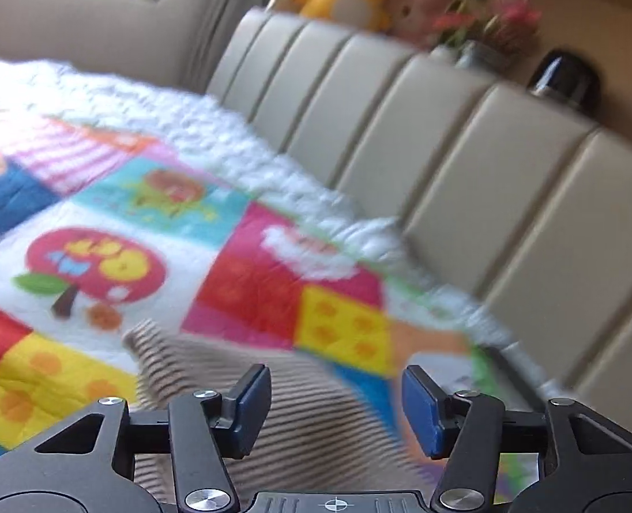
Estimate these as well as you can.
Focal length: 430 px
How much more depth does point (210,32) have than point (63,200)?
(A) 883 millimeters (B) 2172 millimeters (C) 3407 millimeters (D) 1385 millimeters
D
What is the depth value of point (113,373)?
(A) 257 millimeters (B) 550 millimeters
A
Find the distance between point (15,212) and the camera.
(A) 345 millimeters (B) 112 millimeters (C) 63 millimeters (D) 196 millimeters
A
